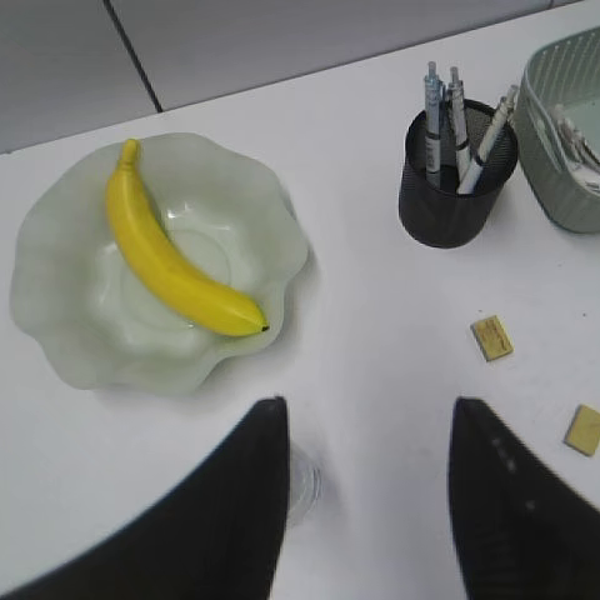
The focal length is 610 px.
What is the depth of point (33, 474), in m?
0.458
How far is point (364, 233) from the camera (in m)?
0.527
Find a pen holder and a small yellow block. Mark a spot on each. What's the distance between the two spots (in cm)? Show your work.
Pen holder: at (443, 218), depth: about 47.2 cm
Small yellow block: at (586, 428), depth: about 46.1 cm
Gap in the image plane: about 19.0 cm
Depth gap = 47.2 - 46.1 = 1.1 cm
Total distance = sqrt(gap in the image plane^2 + depth gap^2) = sqrt(19.0^2 + 1.1^2) = 19.0 cm
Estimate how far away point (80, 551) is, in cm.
44.1
